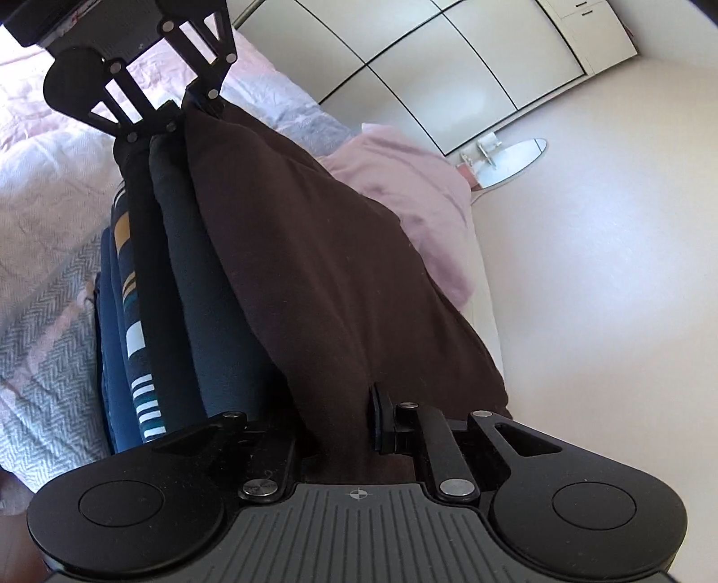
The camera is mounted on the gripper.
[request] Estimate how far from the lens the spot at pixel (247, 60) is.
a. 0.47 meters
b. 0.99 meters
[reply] b
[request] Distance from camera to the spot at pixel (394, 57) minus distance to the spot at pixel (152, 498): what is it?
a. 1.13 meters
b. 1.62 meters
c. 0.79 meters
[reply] b
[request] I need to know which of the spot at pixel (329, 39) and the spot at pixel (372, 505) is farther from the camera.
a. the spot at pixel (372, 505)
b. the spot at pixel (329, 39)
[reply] b
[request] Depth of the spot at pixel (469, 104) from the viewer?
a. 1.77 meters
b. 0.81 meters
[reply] a
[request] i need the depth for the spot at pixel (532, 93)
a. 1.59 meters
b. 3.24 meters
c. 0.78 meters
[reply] a
